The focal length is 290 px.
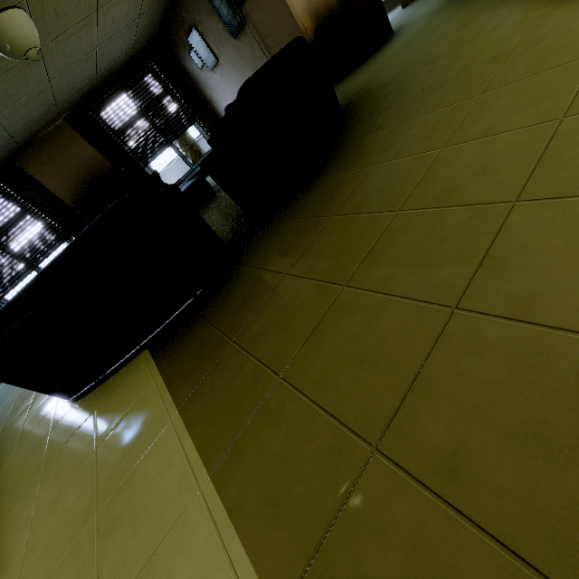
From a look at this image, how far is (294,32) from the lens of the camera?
15.7ft

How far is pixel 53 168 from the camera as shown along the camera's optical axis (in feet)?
20.4

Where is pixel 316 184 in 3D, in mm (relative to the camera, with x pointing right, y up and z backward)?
(225, 889, -2441)

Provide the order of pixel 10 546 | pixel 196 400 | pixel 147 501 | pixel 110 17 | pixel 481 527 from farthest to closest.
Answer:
pixel 110 17, pixel 10 546, pixel 196 400, pixel 147 501, pixel 481 527

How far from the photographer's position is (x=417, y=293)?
41.9 inches

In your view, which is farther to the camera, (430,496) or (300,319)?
(300,319)

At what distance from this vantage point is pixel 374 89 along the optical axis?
3.27 metres

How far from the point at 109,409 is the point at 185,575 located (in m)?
1.48

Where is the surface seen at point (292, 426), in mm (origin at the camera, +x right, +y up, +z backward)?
(11, -482, -1019)

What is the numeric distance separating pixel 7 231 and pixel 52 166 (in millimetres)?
1644

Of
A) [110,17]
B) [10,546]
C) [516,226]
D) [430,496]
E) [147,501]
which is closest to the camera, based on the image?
[430,496]

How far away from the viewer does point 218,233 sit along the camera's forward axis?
3.33 metres

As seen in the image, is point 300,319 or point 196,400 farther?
point 196,400

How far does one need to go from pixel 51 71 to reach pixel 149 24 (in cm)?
249

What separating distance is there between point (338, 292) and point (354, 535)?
86cm

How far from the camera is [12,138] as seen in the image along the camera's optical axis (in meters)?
5.29

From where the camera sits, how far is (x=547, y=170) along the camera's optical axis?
107cm

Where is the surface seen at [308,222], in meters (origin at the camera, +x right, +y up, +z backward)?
(0.14, 0.47, -2.04)

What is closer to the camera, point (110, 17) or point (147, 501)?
point (147, 501)

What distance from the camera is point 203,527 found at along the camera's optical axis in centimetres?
97

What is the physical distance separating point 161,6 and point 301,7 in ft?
9.63

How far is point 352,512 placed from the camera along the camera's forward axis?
741mm

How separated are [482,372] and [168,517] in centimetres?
120
